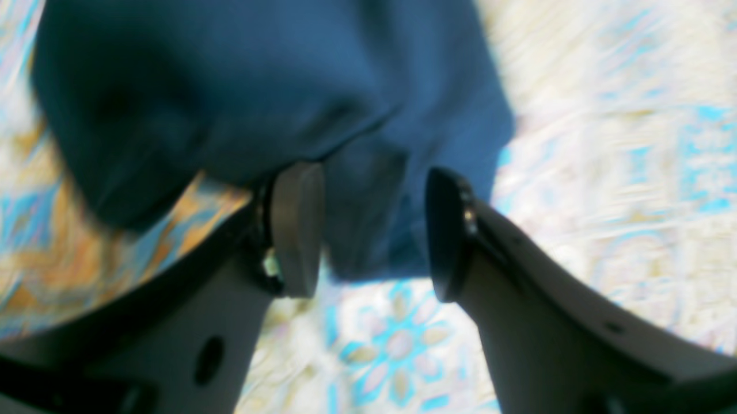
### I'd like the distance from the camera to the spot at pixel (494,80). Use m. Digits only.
0.195

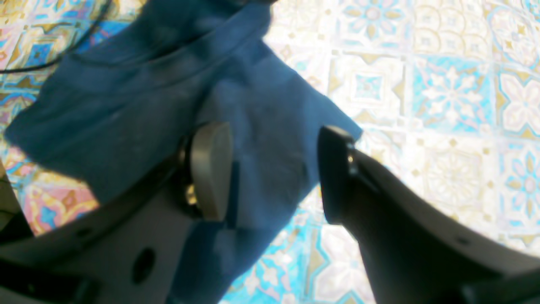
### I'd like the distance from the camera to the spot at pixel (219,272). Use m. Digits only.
0.198

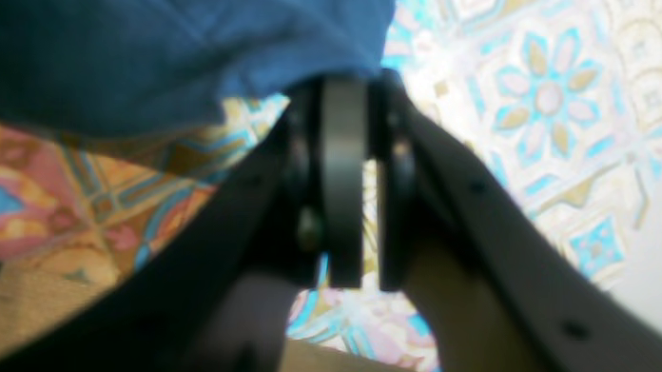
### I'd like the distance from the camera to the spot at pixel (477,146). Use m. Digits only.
0.258

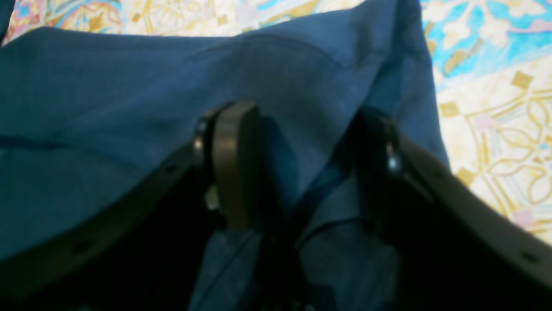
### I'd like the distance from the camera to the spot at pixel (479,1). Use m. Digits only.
0.138

